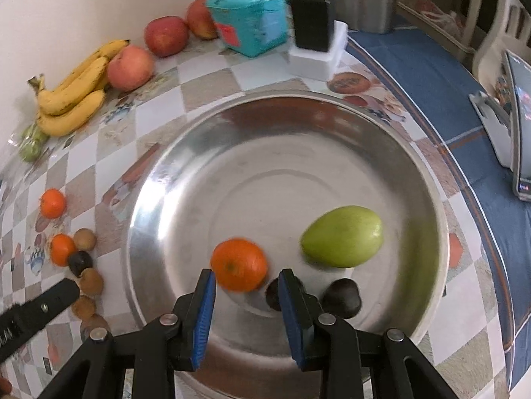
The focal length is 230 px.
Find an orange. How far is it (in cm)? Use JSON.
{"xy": [239, 265], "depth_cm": 13.9}
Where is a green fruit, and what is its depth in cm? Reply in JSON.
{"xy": [343, 236], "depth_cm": 12.5}
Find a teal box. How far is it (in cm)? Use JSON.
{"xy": [249, 18], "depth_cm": 19.0}
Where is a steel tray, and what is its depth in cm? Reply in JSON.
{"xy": [284, 145], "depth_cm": 18.9}
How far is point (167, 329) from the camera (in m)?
0.07
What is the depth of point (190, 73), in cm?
25.7
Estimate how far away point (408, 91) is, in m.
0.18
